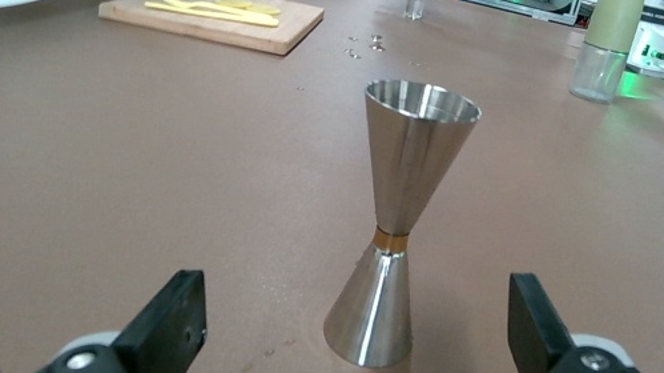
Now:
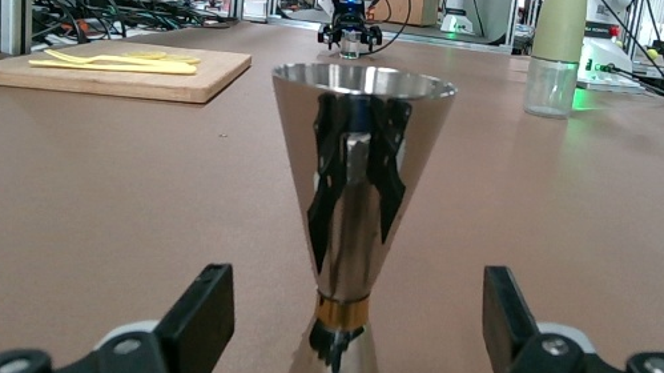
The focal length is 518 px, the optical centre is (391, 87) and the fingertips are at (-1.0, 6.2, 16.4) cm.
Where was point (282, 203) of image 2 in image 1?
[348, 153]
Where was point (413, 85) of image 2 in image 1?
[453, 107]
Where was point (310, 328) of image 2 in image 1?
[370, 246]
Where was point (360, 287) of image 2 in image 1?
[403, 227]
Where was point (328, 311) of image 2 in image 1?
[381, 238]
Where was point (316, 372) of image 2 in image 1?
[371, 273]
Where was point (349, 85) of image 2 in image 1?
[411, 103]
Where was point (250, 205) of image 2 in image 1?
[322, 153]
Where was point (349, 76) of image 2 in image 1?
[413, 93]
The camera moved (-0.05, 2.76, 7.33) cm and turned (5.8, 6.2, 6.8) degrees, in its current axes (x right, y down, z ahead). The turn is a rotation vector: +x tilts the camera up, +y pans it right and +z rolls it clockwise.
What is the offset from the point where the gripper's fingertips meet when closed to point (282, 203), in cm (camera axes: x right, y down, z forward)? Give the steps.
Match in image 1: (348, 153)
Lens distortion: small
Corrected for the turn = (348, 153) rotated by (-5.8, -6.2, -6.8) degrees = (301, 217)
Disparity in x = 301 - 282 = 19 px
Pixels from centre = 301 - 391 = -90 px
Depth = (focal length * move right - pixels from centre * move ahead) / disparity = (518 * (-0.05) - (-90) * 7.33) / 19 = (-25.9 - (-659.7)) / 19 = 633.8 / 19 = 33.4 cm
Right of the camera = (x - centre x) * depth / focal length = (282 - 391) * 33.4 / 518 = -7.0 cm
Down from the camera = (y - centre y) * depth / focal length = (203 - 87) * 33.4 / 518 = 7.5 cm
Offset = (right, down, depth) - fingertips = (-7.0, 7.5, 33.4) - (-1.0, 6.2, 16.4) = (-6.0, 1.3, 17.0) cm
Is that point where the fingertips would close? no
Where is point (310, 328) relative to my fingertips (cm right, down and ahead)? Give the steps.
Match in image 1: (370, 246)
Lens distortion: small
Corrected for the turn = (370, 246) rotated by (-5.8, -6.2, -6.8) degrees = (335, 312)
Disparity in x = 335 - 310 = 25 px
Pixels from centre = 335 - 391 = -56 px
Depth = (focal length * move right - pixels from centre * move ahead) / disparity = (518 * (-0.05) - (-56) * 7.33) / 25 = (-25.9 - (-410.48)) / 25 = 384.58 / 25 = 15.4 cm
Right of the camera = (x - centre x) * depth / focal length = (310 - 391) * 15.4 / 518 = -2.4 cm
Down from the camera = (y - centre y) * depth / focal length = (328 - 87) * 15.4 / 518 = 7.2 cm
Offset = (right, down, depth) - fingertips = (-2.4, 7.2, 15.4) - (-1.0, 6.2, 16.4) = (-1.4, 1.0, -1.0) cm
Is that point where the fingertips would close? yes
